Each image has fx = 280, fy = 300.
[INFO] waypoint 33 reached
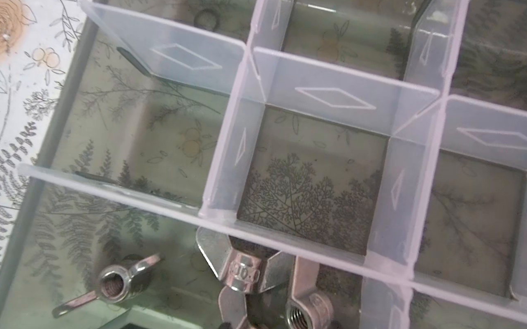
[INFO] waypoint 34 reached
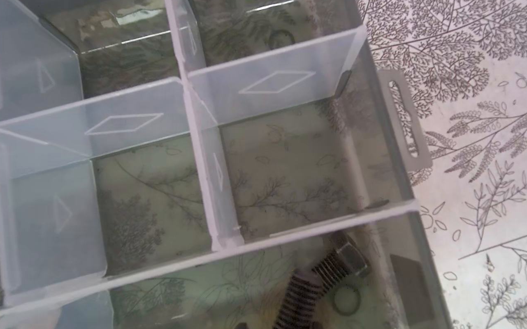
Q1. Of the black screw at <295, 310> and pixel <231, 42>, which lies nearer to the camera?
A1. black screw at <295, 310>

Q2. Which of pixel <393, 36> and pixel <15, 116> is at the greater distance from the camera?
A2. pixel <393, 36>

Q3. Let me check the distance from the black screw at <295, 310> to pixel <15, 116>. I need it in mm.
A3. 131

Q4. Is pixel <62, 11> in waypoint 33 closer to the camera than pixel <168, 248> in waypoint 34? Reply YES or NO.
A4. NO

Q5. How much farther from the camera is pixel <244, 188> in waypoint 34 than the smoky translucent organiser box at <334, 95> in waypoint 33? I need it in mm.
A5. 32

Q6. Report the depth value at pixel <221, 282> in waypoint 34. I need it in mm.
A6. 146

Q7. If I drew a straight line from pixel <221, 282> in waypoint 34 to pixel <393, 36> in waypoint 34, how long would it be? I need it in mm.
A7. 167

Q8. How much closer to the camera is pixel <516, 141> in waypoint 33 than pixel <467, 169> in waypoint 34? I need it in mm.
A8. 39

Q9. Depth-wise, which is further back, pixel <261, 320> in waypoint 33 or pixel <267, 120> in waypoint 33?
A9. pixel <267, 120> in waypoint 33

